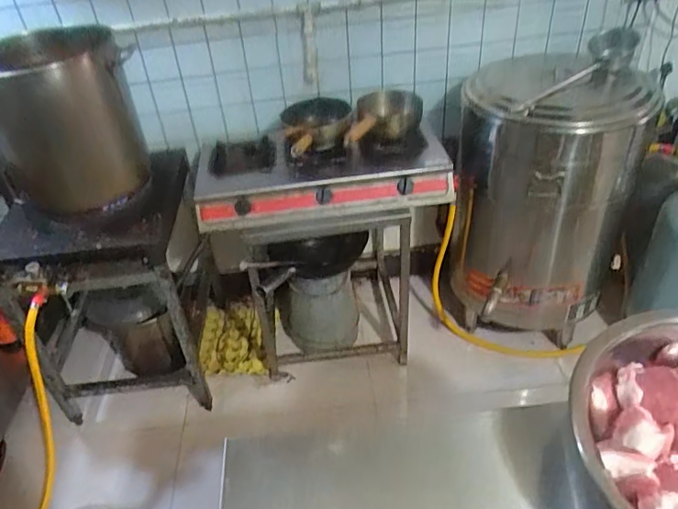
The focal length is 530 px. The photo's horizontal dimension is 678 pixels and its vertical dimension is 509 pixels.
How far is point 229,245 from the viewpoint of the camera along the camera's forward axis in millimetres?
1827

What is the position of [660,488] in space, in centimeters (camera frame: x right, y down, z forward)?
(29.5, 21.5, 50.6)

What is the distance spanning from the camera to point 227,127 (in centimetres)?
168.5

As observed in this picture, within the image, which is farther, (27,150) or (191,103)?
(191,103)

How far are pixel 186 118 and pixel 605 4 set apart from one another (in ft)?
4.271

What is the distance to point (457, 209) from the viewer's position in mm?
1729

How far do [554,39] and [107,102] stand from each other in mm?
1334

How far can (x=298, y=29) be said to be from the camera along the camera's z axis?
1.530 m

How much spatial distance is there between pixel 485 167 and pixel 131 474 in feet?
4.473

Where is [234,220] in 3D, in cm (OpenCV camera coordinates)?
(-27.6, -9.1, 139.6)

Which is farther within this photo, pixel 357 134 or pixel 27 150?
pixel 357 134

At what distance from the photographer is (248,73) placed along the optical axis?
1.685m

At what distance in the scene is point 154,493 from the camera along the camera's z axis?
59.69 inches

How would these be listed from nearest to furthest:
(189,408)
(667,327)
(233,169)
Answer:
(667,327), (233,169), (189,408)

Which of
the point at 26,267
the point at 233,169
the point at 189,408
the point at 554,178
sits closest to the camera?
the point at 26,267

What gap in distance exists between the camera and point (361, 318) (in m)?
1.906

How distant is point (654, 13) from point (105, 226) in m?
1.665

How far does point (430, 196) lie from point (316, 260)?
1.459 ft

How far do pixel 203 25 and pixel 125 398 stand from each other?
115.9 centimetres

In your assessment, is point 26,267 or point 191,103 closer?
point 26,267

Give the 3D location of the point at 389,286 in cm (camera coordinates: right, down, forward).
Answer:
(19.5, 12.3, 209.0)

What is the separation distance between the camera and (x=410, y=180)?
140.6 cm

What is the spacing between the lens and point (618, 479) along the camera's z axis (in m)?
0.528
